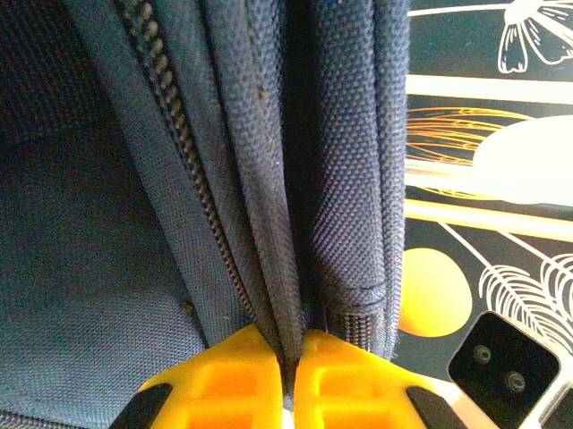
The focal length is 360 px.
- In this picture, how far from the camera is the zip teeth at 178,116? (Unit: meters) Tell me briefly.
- 0.06 m, roughly.
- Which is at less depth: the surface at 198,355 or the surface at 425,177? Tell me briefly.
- Closer: the surface at 198,355
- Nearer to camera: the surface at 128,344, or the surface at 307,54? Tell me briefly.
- The surface at 307,54, I think.
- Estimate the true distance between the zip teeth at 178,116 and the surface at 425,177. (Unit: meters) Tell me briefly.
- approx 0.80 m
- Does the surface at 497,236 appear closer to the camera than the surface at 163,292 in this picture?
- no
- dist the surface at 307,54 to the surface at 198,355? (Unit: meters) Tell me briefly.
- Looks like 0.06 m.
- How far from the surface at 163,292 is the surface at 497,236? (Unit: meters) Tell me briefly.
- Around 0.78 m.
